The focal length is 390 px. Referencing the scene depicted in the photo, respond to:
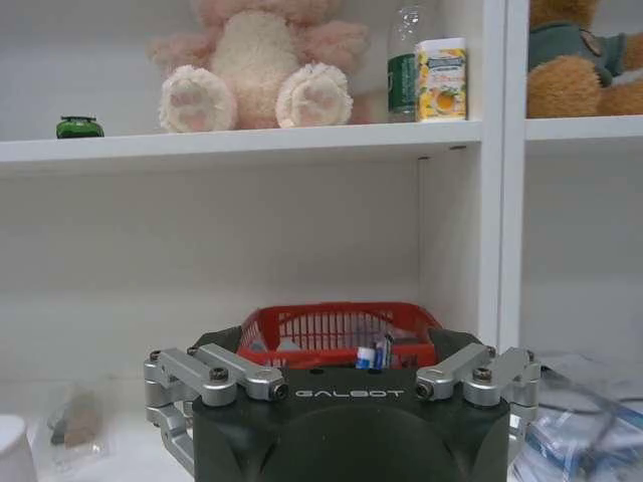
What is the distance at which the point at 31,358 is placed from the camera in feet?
2.085

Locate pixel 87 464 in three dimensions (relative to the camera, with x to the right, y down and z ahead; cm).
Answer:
(-25.4, 24.5, 43.4)

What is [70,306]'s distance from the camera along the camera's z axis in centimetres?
62.1

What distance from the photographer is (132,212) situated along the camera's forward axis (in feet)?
1.960

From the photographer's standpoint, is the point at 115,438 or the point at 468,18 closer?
the point at 468,18

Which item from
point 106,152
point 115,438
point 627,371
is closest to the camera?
point 106,152

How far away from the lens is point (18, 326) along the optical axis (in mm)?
628

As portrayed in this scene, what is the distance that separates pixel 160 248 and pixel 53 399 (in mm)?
271

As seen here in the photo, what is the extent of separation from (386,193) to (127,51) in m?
0.430

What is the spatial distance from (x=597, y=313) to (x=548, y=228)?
0.161m

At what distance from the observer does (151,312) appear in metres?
0.619

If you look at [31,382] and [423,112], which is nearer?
[423,112]

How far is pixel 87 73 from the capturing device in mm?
569

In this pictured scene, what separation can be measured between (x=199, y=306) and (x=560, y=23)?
1.991 ft

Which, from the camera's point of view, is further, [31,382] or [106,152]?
[31,382]

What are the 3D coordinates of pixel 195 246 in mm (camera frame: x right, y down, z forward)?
(-185, 3, 603)

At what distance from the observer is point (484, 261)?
358mm

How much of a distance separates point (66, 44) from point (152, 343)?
46.4 cm

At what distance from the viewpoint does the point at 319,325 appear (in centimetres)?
60.8

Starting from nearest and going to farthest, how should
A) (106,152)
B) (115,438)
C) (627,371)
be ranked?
(106,152)
(115,438)
(627,371)

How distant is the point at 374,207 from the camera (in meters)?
0.590

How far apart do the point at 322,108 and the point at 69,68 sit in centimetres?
43.9

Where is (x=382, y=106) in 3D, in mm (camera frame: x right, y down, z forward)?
(92, -193, 547)
